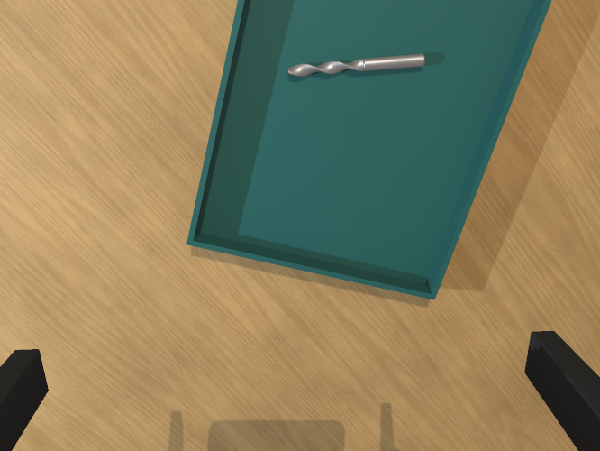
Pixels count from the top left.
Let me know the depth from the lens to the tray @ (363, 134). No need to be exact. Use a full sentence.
In camera coordinates, the tray @ (363, 134) has a depth of 28 centimeters.
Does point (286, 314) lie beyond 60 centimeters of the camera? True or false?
false
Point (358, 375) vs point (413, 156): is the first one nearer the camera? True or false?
false
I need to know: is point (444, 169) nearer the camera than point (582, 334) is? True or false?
true
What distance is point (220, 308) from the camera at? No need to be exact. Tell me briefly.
Looking through the camera, point (220, 308) is about 32 centimeters away.
